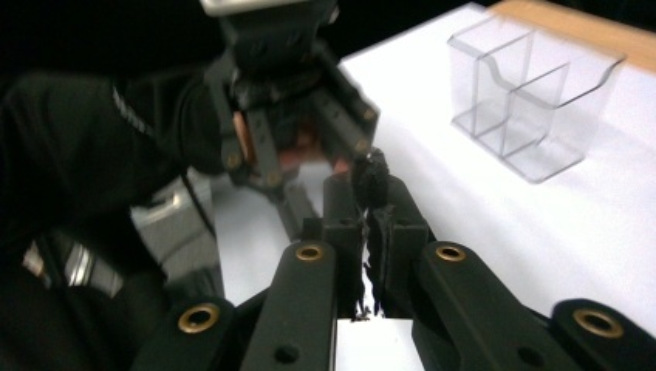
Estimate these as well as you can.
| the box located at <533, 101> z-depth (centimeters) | 25.7 |
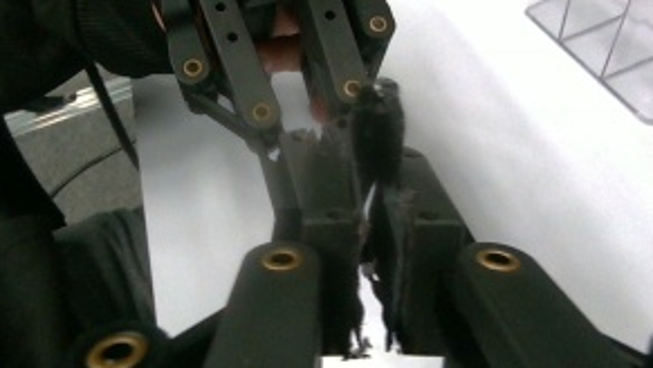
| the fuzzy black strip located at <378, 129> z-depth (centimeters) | 9.3 |
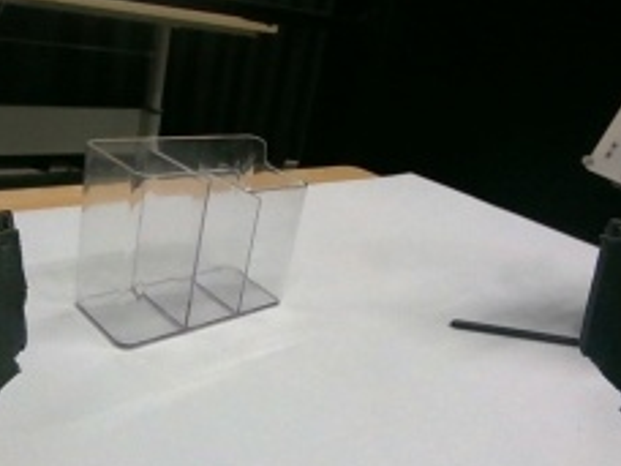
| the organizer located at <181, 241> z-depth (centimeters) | 31.4 |
